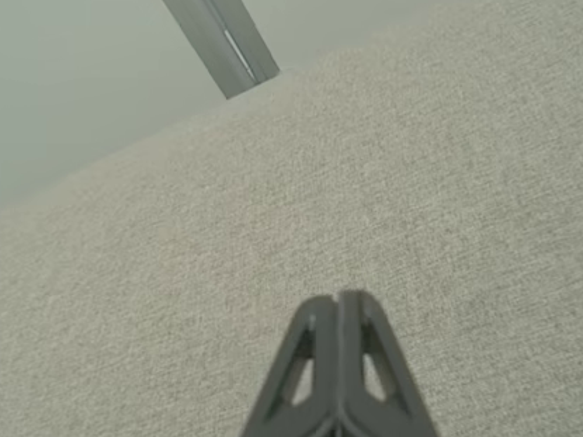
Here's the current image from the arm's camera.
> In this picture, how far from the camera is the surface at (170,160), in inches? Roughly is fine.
17
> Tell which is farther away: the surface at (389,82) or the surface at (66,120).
surface at (66,120)
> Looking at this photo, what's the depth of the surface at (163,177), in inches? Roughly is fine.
16
